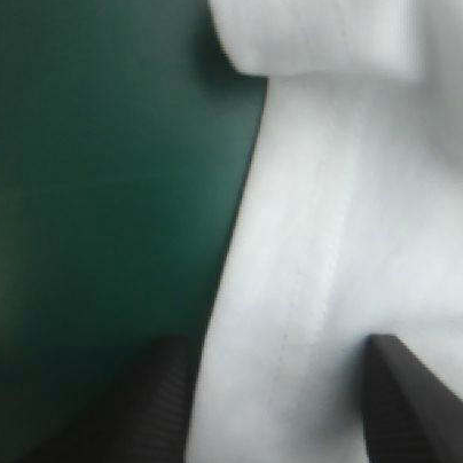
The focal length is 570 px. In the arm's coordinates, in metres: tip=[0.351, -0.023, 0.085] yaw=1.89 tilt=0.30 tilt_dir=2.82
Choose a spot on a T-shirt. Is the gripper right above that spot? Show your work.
T-shirt: pixel (291, 324)
Spot straight below the gripper: (282, 374)
Error right in the image ≈ 0.002 m
Error up in the image ≈ 0.011 m
Image right, in the arm's axes = (cos(yaw), sin(yaw)) = (cos(1.89), sin(1.89)) = (-0.314, 0.949)
Image up, in the arm's axes = (-sin(yaw), cos(yaw)) = (-0.949, -0.314)
Move = error right × image right + error up × image up = 0.002 × (-0.314, 0.949) + 0.011 × (-0.949, -0.314) = (-0.011, -0.002) m
Goal = tip + move = (0.351, -0.023) + (-0.011, -0.002) = (0.340, -0.025) m
Length of the move = √((-0.011)² + (-0.002)²) = 0.011 m
Lined up (within 0.02 m)? 0.011 < 0.02, so yes
